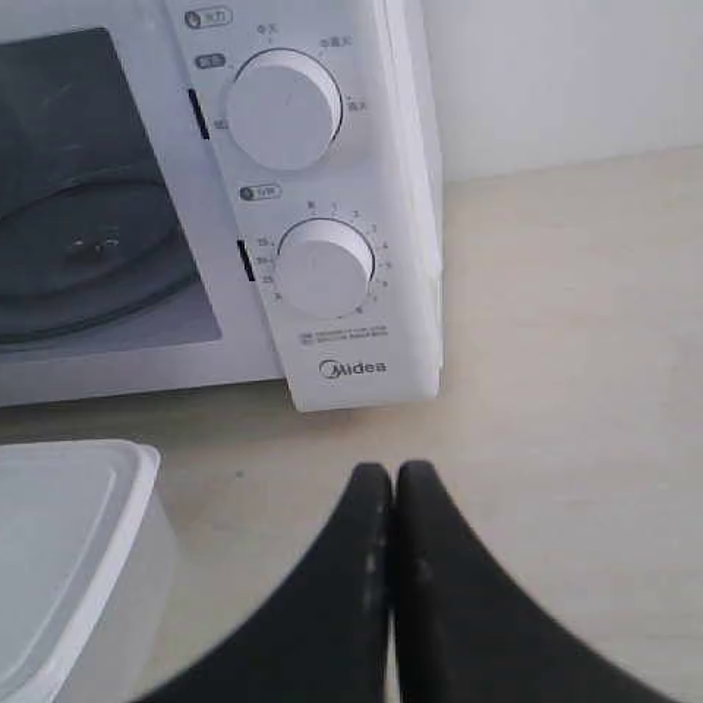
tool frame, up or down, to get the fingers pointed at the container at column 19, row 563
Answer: down
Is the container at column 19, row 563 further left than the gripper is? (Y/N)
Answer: Y
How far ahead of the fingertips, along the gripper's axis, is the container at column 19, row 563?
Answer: 14.3 cm
